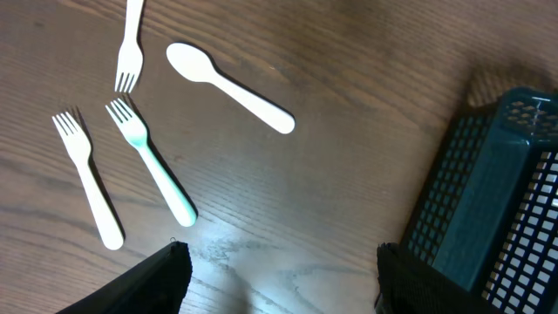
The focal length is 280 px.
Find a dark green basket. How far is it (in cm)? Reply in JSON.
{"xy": [481, 234], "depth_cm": 33.3}
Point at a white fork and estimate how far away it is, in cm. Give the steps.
Position in the image: (74, 138)
Edge pixels: (64, 112), (118, 247)
Apparent size = √((118 - 64)² + (247 - 112)²) = 145 px
Physical size ≈ 16.5 cm
Distance = focal length · physical size / apparent size = 280 · 16.5 / 145 = 31.9 cm
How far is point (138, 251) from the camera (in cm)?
33.1
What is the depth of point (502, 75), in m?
0.327
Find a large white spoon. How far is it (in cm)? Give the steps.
Position in the image: (188, 59)
Edge pixels: (167, 49), (294, 122)
Apparent size = √((294 - 167)² + (122 - 49)²) = 146 px
Physical size ≈ 16.2 cm
Distance = focal length · physical size / apparent size = 280 · 16.2 / 146 = 31.1 cm
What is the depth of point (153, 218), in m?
0.328
